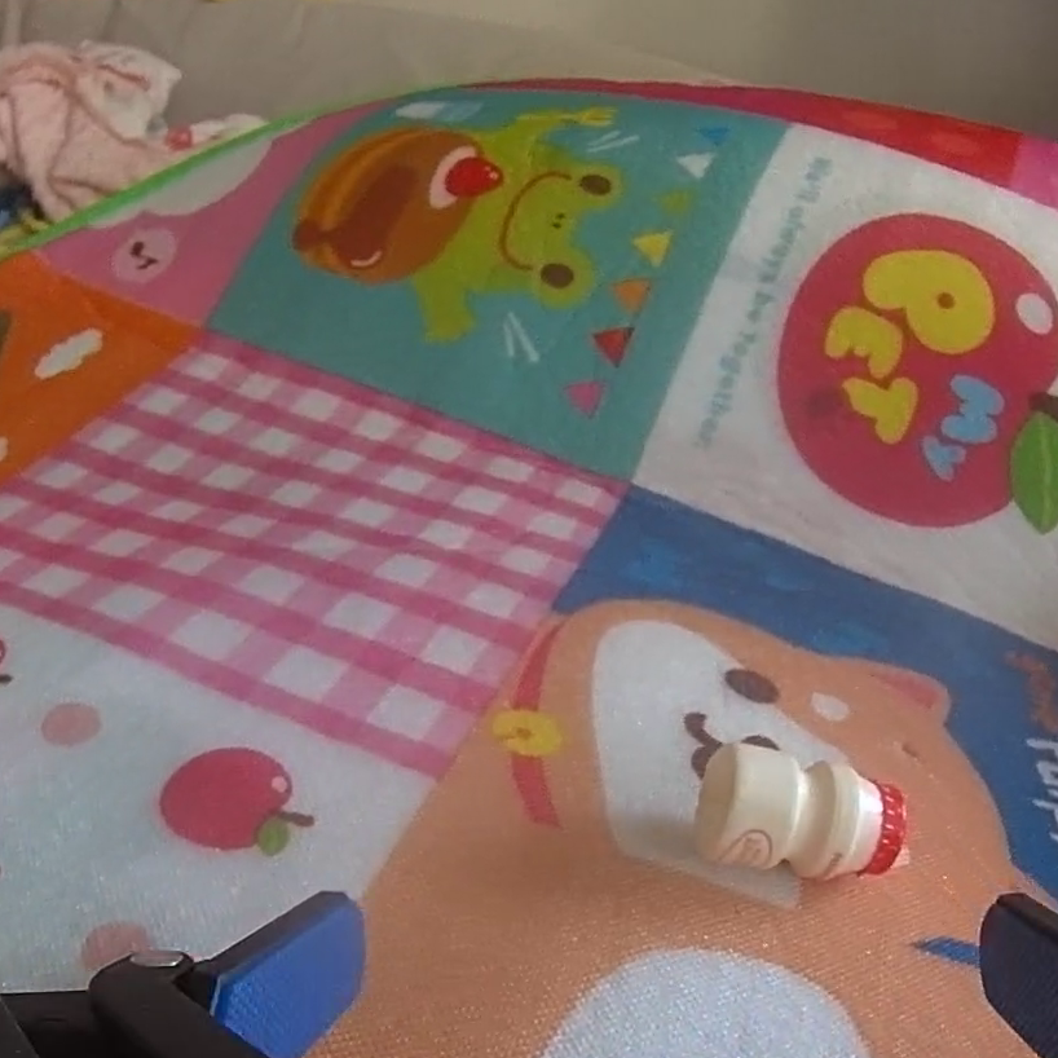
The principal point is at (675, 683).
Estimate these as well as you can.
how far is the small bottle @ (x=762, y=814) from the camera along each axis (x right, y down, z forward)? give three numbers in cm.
(2.0, 3.1, 19.9)
